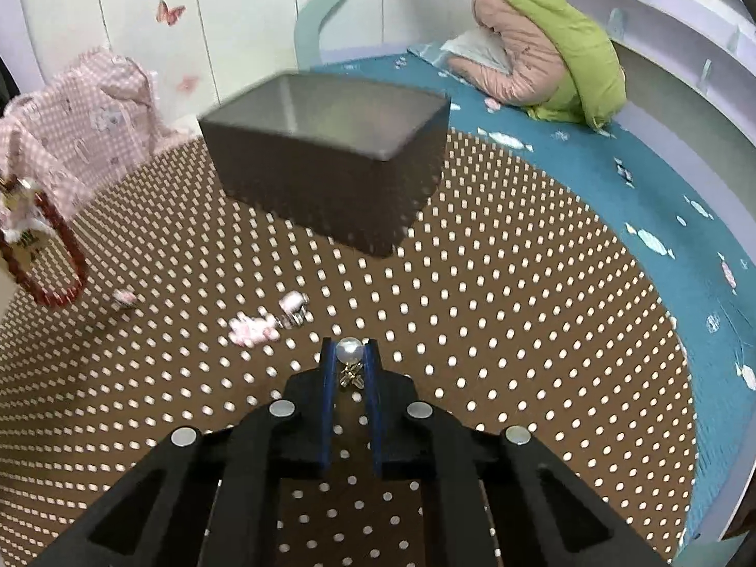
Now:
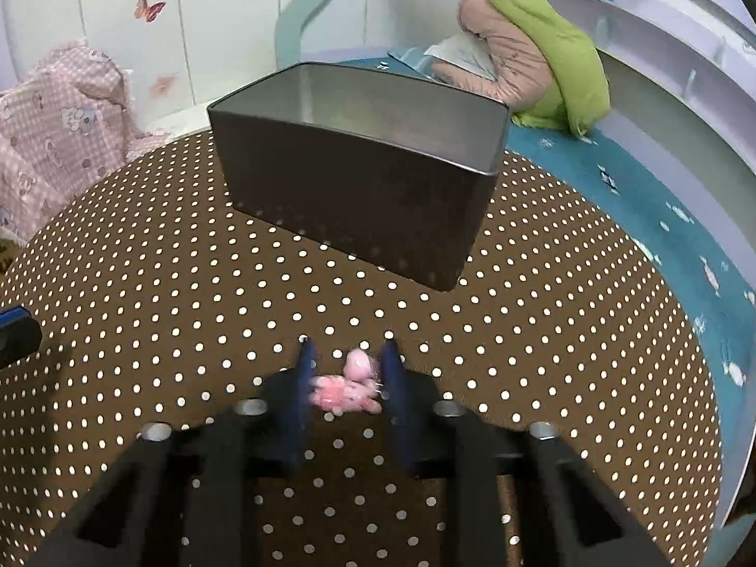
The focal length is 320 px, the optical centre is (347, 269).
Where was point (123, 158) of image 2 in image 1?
[150, 155]
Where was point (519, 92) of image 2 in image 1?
[533, 85]
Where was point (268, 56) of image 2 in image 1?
[289, 54]
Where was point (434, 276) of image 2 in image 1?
[373, 246]
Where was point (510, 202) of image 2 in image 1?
[468, 187]
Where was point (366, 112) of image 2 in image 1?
[313, 118]
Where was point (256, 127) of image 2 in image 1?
[235, 135]
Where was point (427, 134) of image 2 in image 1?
[353, 132]
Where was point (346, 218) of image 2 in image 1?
[303, 201]
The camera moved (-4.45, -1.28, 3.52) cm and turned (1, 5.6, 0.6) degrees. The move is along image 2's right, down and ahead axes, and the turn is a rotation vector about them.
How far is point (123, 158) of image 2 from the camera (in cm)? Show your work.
In image 1: (150, 155)
Lens distortion: too large to triangulate
Depth ≈ 79.5 cm
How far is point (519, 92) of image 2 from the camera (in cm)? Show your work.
In image 1: (533, 85)
Lens distortion: too large to triangulate
Depth ≈ 84.2 cm
